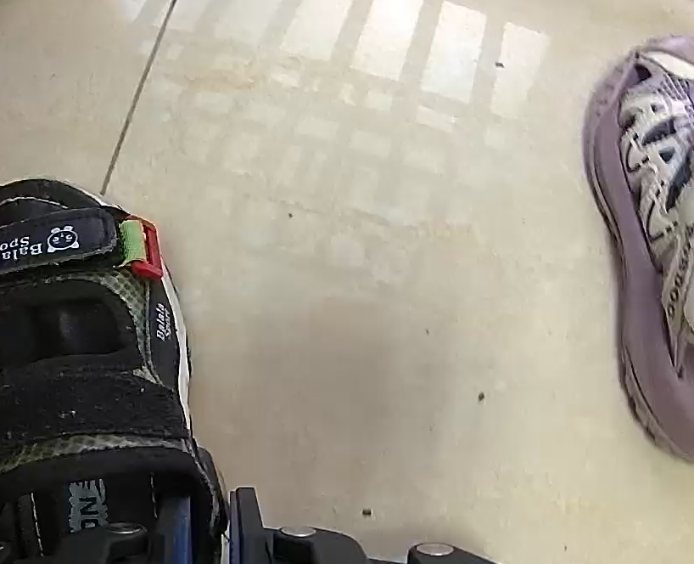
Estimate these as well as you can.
distance camera the spot at pixel (64, 104)
Give it in centimetres.
Answer:
26.5 centimeters
distance camera the spot at pixel (566, 16)
Give it in centimetres.
Answer:
30.7 centimeters
the depth at the spot at pixel (247, 122), in centimetres?
Answer:
26.5 centimeters
How much is the distance from the spot at pixel (355, 451) to the spot at pixel (64, 104), in centimetres?
Answer:
20.1 centimeters
From the spot at pixel (35, 402), how far is the spot at pixel (173, 54), in centimetres?
Answer:
20.7 centimeters
ok so the spot at pixel (35, 402) and the spot at pixel (173, 54), which one is further away from the camera in this shot
Answer:
the spot at pixel (173, 54)
